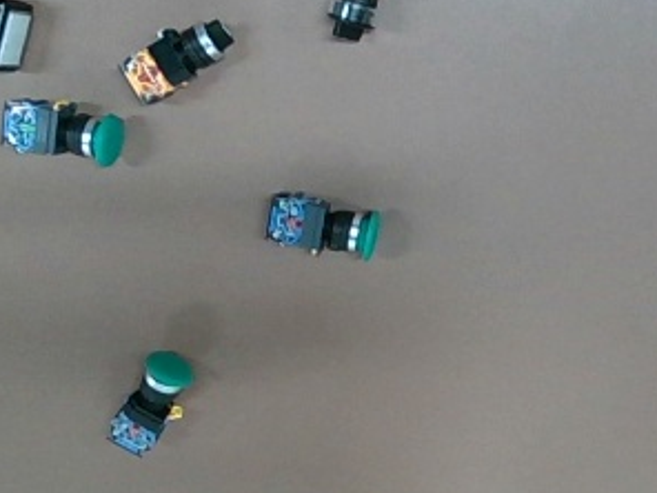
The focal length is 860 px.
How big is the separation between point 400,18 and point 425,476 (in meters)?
0.355

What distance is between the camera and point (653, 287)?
62.8cm

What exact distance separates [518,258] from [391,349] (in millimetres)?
120

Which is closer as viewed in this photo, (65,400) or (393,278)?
(393,278)

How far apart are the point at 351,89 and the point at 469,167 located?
0.102 m

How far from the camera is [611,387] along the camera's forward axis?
0.650 metres

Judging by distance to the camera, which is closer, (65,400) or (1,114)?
(1,114)

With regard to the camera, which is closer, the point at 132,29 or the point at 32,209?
the point at 132,29

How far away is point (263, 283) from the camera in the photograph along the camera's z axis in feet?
2.170

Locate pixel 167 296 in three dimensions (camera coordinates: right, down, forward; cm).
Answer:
(-12.1, 3.8, 67.3)

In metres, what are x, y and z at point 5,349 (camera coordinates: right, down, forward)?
(-0.251, 0.081, 0.699)

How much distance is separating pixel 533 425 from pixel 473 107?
9.95 inches

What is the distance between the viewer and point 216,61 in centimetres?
62.5

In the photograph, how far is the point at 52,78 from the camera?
64.3cm

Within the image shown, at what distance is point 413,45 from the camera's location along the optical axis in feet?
1.991

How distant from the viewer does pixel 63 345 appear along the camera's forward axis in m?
0.693

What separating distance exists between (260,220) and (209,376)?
0.435 feet

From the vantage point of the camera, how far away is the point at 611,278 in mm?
630

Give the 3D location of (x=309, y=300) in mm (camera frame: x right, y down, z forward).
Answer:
(-13, 41, 661)

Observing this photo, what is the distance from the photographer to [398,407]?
0.674 metres

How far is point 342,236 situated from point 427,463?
0.202 meters
